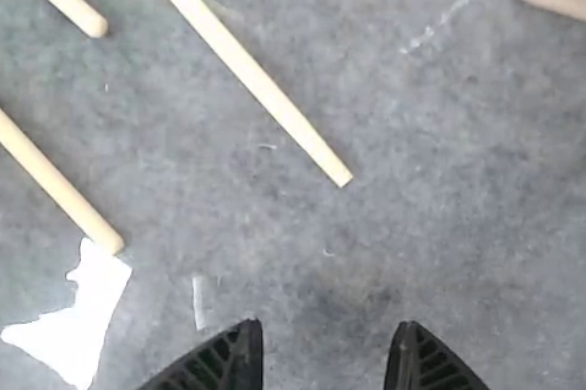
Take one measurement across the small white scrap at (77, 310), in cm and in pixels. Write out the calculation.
Physical size ≈ 3.6 cm
Opposite edges: (43, 362), (113, 258)
Apparent size = √((113 − 43)² + (362 − 258)²) = 125 px
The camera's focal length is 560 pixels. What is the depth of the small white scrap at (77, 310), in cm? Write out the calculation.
Distance from the camera = focal length × physical size ÷ apparent size = 560 × 3.6 ÷ 125 = 16.1 cm
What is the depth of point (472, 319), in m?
0.146
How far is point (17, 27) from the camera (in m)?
0.142
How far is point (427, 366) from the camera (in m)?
0.114
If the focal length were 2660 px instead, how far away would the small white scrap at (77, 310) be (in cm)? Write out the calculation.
Distance from the camera = focal length × physical size ÷ apparent size = 2660 × 3.6 ÷ 125 = 76.6 cm
